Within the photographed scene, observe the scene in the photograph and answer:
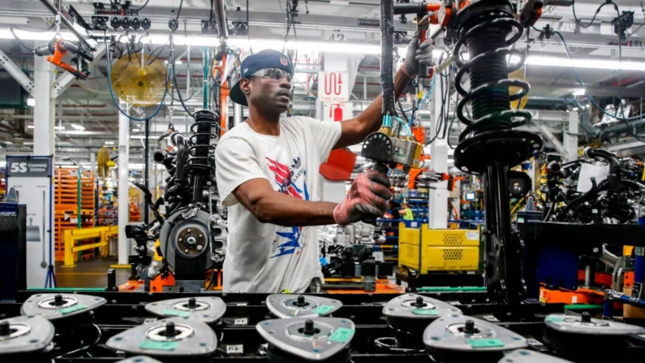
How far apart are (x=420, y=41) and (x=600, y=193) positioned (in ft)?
13.4

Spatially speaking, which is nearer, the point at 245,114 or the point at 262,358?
the point at 262,358

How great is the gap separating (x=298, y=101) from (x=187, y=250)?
309 inches

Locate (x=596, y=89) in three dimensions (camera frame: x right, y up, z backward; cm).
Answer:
(728, 243, -1059)

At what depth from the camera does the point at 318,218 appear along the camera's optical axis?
4.08ft

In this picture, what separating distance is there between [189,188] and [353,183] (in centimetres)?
302

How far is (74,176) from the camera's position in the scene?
10742mm

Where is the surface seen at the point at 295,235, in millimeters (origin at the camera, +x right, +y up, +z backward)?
(-118, -239, -1754)

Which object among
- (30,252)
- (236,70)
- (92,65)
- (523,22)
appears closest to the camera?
(523,22)

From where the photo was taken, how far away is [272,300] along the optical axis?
44.6 inches

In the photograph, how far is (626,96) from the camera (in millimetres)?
10820

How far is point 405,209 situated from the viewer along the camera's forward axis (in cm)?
1173

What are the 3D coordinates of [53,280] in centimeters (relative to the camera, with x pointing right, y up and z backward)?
(-434, -160, -645)

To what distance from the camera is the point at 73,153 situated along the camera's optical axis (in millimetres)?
20016

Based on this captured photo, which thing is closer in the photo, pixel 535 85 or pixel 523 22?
pixel 523 22

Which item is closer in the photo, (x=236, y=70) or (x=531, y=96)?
(x=236, y=70)

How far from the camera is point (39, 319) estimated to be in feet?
2.82

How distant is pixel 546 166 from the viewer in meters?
5.19

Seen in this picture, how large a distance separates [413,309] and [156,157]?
3253mm

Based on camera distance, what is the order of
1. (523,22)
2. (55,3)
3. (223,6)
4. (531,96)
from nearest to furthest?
(523,22) → (223,6) → (55,3) → (531,96)

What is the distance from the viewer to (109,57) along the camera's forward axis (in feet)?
14.5

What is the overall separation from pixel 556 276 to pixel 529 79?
8.99 meters

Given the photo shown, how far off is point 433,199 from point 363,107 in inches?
129
